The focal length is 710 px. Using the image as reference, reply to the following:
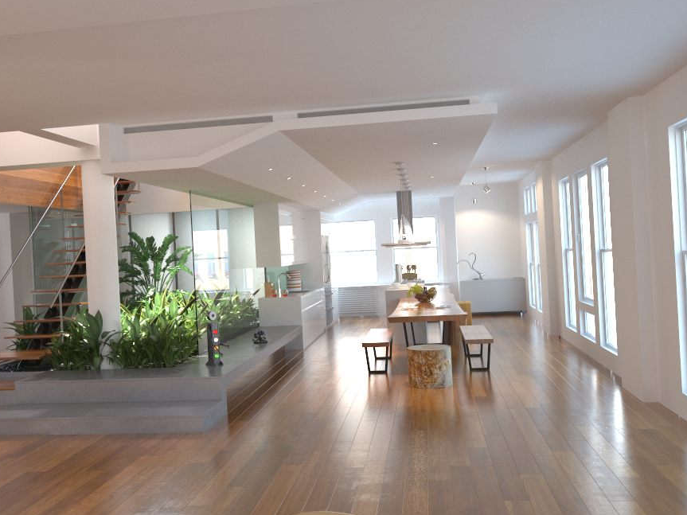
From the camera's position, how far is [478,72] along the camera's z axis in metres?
5.09

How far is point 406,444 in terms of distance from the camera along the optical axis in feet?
17.5

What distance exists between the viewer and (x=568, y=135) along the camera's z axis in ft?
27.8

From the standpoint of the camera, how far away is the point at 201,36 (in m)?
3.86

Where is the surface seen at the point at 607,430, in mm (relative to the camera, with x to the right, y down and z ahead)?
(2025, 1324, 5504)

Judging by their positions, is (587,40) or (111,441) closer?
(587,40)

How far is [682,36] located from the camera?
4458 mm

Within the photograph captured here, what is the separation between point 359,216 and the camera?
15.8 meters

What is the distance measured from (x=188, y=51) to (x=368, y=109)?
2.21 meters

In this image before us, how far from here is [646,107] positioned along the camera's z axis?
245 inches

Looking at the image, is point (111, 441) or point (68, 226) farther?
point (68, 226)

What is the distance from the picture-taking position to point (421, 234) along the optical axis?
51.9 feet

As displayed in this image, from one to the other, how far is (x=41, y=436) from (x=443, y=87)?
14.8 feet

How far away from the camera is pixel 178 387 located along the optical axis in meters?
6.61

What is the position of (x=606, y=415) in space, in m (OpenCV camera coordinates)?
(2.19, 1.31, 5.97)

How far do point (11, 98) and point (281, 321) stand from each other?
6431mm

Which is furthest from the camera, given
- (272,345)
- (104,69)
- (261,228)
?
(261,228)

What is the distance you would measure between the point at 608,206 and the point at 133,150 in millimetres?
5260

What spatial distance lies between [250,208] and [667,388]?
654 cm

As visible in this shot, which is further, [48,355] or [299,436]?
[48,355]

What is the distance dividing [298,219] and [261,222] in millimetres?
1777

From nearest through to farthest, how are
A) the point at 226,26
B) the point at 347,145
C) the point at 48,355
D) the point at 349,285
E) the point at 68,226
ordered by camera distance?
the point at 226,26, the point at 347,145, the point at 48,355, the point at 68,226, the point at 349,285

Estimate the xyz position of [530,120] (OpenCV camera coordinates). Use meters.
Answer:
(1.90, -1.40, 7.25)
